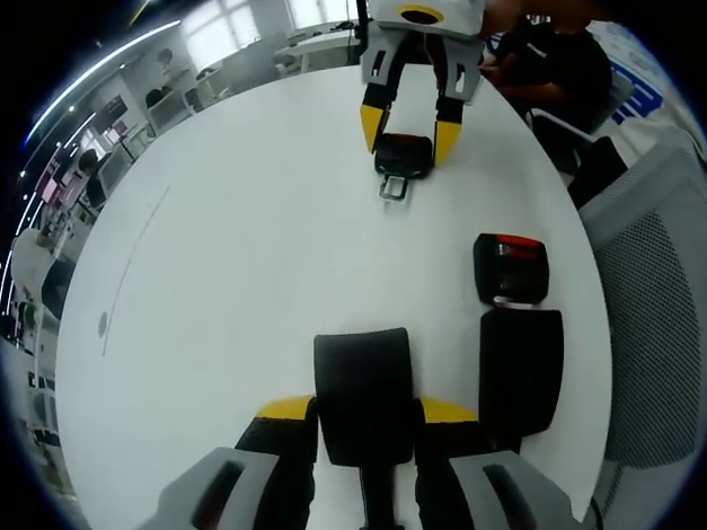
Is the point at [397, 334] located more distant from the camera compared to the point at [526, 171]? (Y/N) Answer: N
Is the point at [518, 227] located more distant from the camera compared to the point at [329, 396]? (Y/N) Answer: Y
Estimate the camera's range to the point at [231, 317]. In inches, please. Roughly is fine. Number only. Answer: 6
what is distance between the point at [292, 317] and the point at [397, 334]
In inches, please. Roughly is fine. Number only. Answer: 3
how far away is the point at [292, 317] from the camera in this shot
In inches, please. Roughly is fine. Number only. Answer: 6
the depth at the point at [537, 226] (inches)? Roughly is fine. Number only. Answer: 6
